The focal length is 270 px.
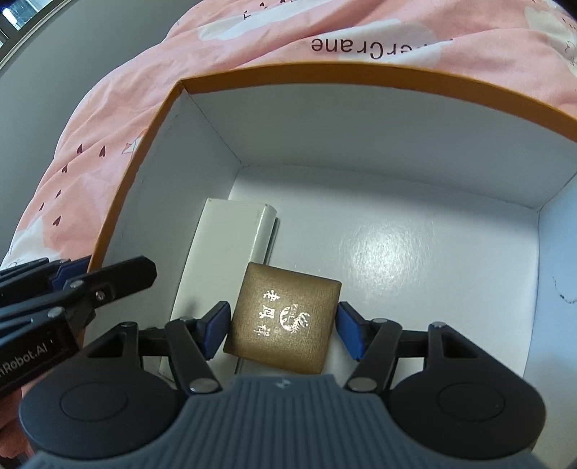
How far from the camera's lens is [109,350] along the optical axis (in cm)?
6.9

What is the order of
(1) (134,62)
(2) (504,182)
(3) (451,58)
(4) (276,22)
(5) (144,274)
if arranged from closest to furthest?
(5) (144,274)
(2) (504,182)
(3) (451,58)
(4) (276,22)
(1) (134,62)

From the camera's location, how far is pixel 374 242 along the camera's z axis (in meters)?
0.198

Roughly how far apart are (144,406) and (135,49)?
143.0 cm

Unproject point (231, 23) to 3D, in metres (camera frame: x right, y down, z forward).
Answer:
(-0.080, -0.326, 0.296)

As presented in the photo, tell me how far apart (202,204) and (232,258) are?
0.170 ft

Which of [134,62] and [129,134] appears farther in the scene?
[134,62]

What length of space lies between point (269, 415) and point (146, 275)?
0.103m

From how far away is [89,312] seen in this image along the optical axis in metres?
0.088

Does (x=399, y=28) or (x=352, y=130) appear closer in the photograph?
(x=352, y=130)

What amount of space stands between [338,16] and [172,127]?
243 mm

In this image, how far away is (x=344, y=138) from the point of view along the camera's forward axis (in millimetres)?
177

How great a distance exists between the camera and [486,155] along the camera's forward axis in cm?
14.0

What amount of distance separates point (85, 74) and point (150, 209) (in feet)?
3.974

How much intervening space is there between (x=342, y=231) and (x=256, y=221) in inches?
2.62

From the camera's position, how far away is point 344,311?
4.72 inches

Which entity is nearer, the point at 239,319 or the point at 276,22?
the point at 239,319

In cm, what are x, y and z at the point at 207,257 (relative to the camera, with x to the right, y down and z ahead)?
(-6.0, 1.1, 20.1)

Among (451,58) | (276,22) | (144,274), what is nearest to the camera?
(144,274)

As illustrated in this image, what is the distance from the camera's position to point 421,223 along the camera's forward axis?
19.1cm

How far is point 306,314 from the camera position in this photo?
127 millimetres

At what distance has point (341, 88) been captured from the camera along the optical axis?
0.135 meters

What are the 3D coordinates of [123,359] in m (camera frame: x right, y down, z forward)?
(-0.046, 0.033, 0.061)
